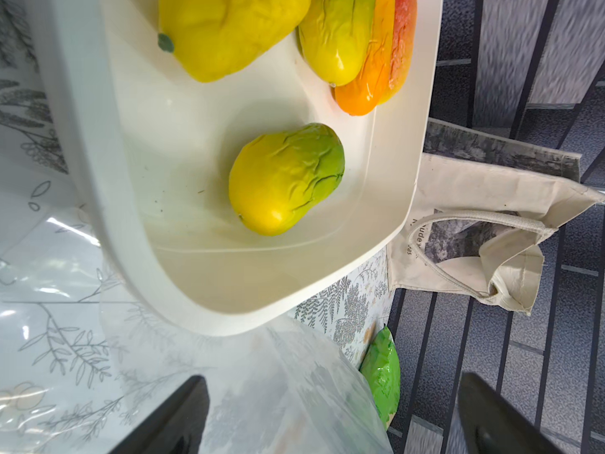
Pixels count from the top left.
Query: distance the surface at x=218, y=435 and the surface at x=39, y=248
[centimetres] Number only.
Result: 19
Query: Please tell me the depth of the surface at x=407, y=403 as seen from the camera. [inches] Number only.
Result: 28
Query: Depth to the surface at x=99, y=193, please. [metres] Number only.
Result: 0.07
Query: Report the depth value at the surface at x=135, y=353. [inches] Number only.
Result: 7
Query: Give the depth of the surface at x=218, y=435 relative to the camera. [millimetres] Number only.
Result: 240
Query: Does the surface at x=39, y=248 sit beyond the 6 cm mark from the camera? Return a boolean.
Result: true
